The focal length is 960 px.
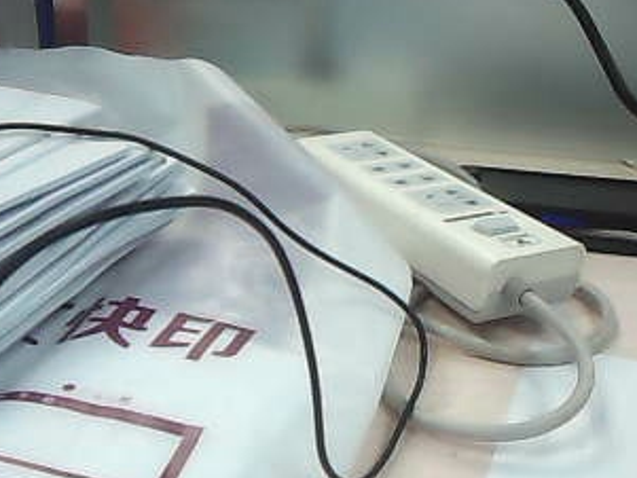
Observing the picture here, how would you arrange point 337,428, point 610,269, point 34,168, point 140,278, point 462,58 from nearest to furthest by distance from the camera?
point 337,428 → point 34,168 → point 140,278 → point 610,269 → point 462,58

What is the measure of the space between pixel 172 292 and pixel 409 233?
0.12 metres

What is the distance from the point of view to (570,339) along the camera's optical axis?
0.40 m

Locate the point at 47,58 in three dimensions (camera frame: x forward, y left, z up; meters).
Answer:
(0.515, 0.139, 0.092)

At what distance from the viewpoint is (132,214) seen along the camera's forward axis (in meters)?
0.41

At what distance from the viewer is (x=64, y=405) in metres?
0.34

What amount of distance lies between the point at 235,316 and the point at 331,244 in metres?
0.06

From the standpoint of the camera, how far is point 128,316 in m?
0.39

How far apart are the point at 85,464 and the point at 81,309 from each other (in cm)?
9.4

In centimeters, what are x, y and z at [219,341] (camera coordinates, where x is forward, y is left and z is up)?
(37.6, 3.9, -4.0)

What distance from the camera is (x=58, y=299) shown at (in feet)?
1.23

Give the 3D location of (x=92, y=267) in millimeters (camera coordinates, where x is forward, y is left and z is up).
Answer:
(393, 91, -12)

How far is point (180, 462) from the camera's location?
1.027ft

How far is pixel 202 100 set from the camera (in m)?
0.50

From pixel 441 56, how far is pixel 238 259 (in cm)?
28.7

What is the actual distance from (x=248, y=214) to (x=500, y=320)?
12.9 centimetres

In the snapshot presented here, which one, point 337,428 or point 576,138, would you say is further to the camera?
point 576,138

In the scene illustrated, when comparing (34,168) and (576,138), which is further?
(576,138)

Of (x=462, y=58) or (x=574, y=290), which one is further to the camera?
(x=462, y=58)

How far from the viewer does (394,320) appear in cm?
38.8

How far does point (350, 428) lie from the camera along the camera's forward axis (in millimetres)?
342

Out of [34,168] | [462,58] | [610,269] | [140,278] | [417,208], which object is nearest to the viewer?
[34,168]

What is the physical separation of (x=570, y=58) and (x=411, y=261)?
0.805 feet
